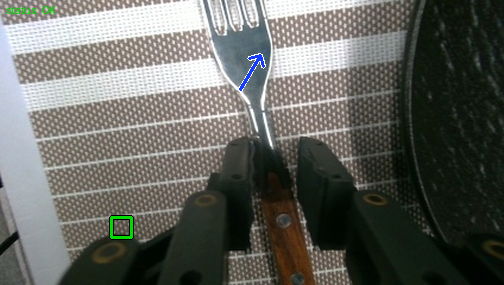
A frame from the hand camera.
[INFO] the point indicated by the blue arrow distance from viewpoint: 102mm.
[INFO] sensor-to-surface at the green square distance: 116mm.
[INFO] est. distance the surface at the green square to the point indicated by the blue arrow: 97mm.
